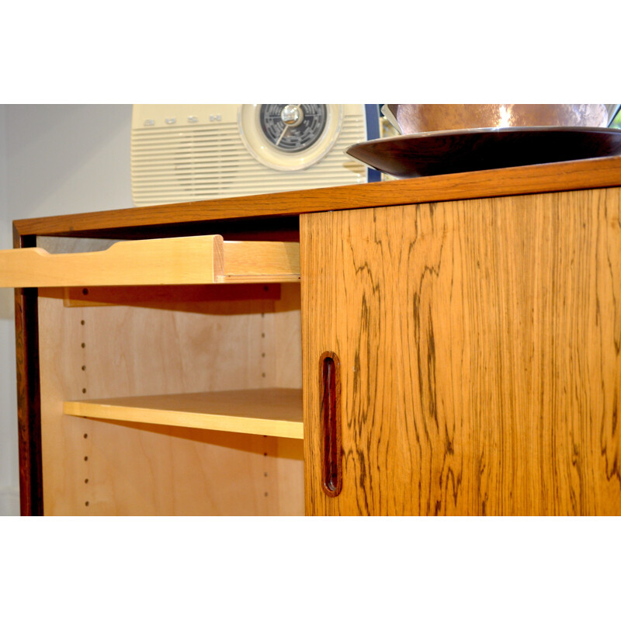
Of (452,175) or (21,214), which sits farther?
(21,214)

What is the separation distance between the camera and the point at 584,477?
2.01 feet

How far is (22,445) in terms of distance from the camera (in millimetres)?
1019

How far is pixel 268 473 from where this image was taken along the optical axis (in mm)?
1343

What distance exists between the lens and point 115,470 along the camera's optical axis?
1.13 metres

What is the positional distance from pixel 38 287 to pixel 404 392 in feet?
1.86

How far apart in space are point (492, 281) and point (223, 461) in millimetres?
778

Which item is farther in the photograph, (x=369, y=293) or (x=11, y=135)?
(x=11, y=135)

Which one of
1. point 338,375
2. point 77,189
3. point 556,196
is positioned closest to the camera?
point 556,196

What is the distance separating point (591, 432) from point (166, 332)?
0.78 meters

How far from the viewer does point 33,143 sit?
5.81 feet

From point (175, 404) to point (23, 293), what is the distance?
0.26 metres

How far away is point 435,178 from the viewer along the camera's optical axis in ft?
2.15

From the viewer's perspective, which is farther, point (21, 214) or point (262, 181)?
point (21, 214)

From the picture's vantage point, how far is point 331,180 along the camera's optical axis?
107 cm

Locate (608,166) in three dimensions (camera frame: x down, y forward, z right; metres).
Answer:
(-0.12, 0.58, 0.24)

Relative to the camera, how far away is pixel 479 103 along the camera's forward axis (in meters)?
0.84

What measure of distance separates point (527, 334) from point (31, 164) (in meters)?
1.49

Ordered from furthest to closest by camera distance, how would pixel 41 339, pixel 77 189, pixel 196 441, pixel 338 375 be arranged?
pixel 77 189 > pixel 196 441 > pixel 41 339 > pixel 338 375

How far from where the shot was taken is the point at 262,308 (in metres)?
1.34

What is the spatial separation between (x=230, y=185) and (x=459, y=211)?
55cm

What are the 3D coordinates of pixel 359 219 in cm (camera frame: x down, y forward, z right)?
(-9, 71, 5)

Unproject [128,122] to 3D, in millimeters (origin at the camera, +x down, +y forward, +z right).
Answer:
(-415, 1595, -402)
